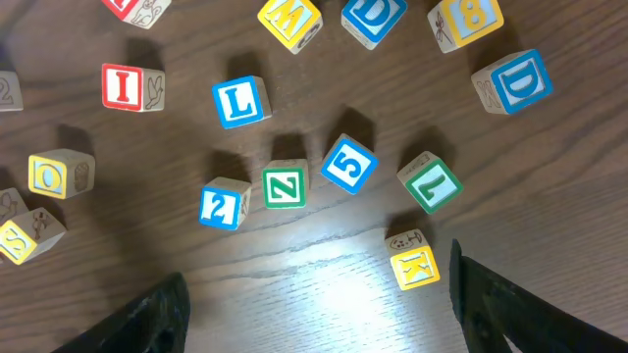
- To push the blue-lettered cube seen at (x=240, y=96) away from the yellow cube seen at (x=413, y=261), should I put my hand on the left or right side of the blue-lettered cube seen at (x=240, y=96), as seen from the camera?
= right
- Once the picture is given a quarter turn to the right, is the yellow cube seen at (x=413, y=261) positioned lower or higher than the blue-lettered cube seen at (x=240, y=96)?
= lower
- Taking the top-left corner as the origin, which would have the minimum y pixel coordinate, the blue-lettered cube seen at (x=240, y=96) or the yellow cube seen at (x=413, y=261)?
= the blue-lettered cube
